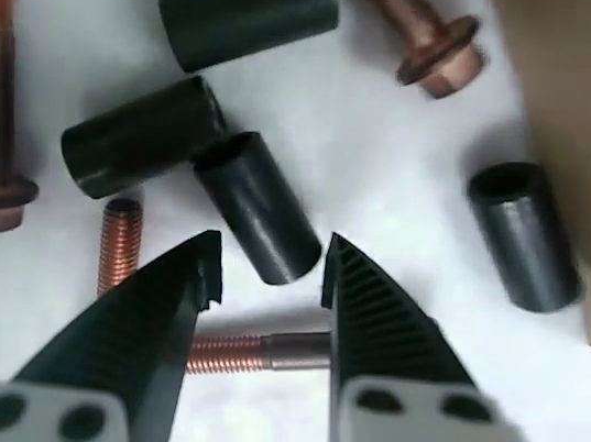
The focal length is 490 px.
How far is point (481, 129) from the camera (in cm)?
12.5
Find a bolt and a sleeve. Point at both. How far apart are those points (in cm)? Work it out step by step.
Bolt: at (253, 352), depth ≈ 13.6 cm
Sleeve: at (258, 206), depth ≈ 11.2 cm
Offset across the image ≈ 4.1 cm
Depth offset = 13.6 - 11.2 = 2.4 cm
Total distance = √(offset across the image² + depth offset²) = √(4.1² + 2.4²) = 4.8 cm
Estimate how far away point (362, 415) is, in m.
0.072
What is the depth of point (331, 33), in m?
0.116
